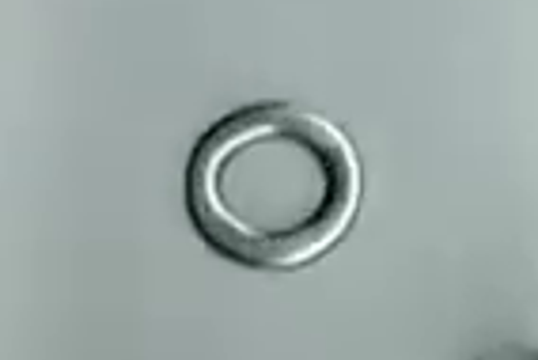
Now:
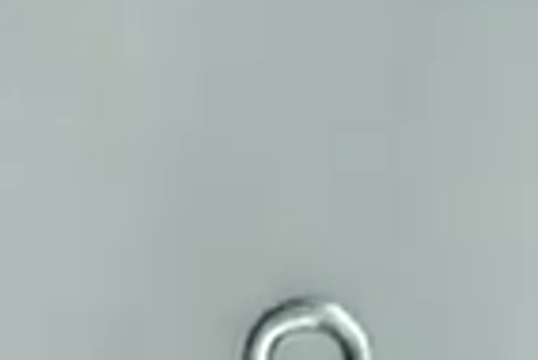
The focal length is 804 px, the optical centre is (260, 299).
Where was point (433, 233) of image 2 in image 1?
[408, 6]
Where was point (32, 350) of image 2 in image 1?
out of view
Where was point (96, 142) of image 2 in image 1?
out of view
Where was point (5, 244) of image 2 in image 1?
out of view
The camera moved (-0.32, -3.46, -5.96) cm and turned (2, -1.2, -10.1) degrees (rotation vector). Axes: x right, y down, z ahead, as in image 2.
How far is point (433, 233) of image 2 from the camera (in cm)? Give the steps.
Match in image 1: (408, 6)
Lens distortion: too large to triangulate
Depth by eye ≈ 23.6 cm
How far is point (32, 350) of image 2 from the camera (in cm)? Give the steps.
Match in image 1: out of view, so can't triangulate
Depth by eye ≈ 22.6 cm
